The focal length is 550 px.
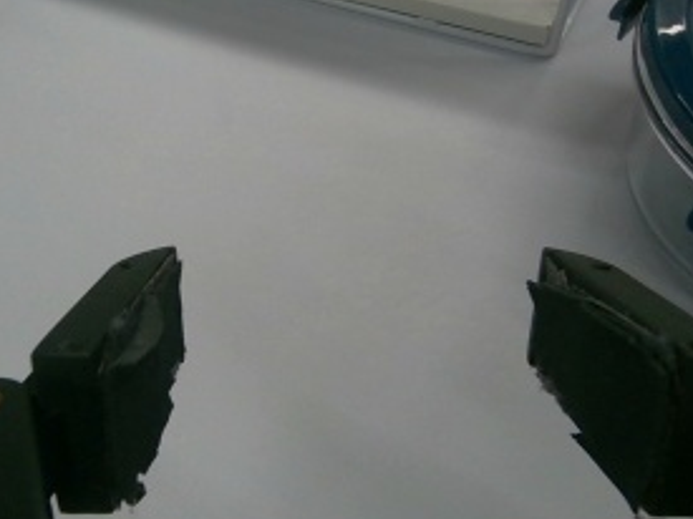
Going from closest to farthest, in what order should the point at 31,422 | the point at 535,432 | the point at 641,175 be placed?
the point at 31,422
the point at 535,432
the point at 641,175

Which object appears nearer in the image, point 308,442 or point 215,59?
point 308,442

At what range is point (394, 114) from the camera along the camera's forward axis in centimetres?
24.3

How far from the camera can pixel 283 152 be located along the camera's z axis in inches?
9.41

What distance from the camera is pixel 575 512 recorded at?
0.533 ft

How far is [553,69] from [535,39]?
0.61 inches

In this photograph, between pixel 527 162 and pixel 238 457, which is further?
pixel 527 162

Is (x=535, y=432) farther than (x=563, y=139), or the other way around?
(x=563, y=139)

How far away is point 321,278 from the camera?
0.680 feet

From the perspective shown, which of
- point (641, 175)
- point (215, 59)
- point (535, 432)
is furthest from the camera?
point (215, 59)

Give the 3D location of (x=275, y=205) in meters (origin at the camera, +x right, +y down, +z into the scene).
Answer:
(-0.030, -0.022, 0.226)

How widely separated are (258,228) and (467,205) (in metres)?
0.083

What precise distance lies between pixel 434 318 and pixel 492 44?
13.8cm

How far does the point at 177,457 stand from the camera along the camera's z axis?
18.0 cm

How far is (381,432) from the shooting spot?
17.8cm

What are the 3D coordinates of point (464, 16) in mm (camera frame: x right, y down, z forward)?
(53, -110, 250)

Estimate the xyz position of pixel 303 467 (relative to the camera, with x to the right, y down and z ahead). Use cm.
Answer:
(-1.4, 6.6, 17.5)

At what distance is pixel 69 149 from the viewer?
0.830 ft

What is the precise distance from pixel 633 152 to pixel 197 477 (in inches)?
7.74

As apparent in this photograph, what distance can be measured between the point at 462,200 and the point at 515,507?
11.0 cm

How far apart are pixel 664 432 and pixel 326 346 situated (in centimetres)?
13.2

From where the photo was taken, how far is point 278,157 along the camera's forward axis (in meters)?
0.238

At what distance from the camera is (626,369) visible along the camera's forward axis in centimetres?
7.6
